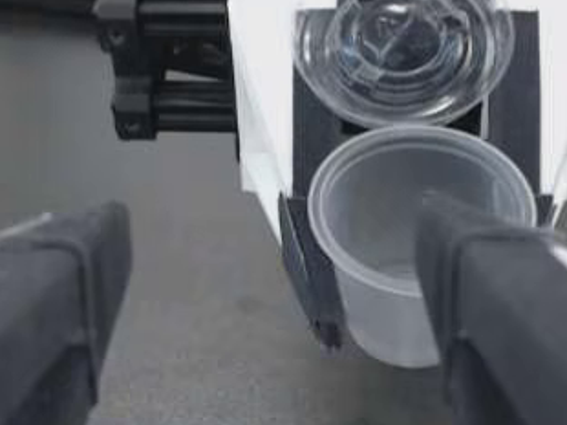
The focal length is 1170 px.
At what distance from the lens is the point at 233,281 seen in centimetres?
47.9

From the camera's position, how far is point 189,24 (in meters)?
0.28

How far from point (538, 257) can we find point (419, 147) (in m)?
0.14

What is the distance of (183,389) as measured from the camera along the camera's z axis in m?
0.43

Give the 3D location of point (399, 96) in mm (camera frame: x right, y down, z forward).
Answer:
(26, -26, 259)

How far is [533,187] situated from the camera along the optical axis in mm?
261

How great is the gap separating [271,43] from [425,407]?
0.657 feet

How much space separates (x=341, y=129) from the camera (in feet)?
0.88

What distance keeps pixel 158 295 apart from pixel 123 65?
0.19 m

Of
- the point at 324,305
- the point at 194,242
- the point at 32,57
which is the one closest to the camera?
the point at 324,305

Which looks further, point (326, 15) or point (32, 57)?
point (32, 57)

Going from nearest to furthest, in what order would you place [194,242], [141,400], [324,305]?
[324,305]
[141,400]
[194,242]

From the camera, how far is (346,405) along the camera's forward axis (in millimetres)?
426

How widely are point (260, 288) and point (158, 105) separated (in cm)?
18.9

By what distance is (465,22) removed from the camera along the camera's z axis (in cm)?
26.2

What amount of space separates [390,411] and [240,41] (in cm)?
19.7

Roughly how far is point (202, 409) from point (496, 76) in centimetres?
20.5

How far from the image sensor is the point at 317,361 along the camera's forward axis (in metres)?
0.44

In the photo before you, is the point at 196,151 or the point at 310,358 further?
the point at 196,151

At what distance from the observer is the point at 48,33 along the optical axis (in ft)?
2.12

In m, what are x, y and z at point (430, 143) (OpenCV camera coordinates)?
(0.030, -0.014, 0.241)

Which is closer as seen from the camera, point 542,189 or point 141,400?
point 542,189

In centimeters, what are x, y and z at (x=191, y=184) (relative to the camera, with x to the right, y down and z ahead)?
(-4.2, -1.3, 53.4)
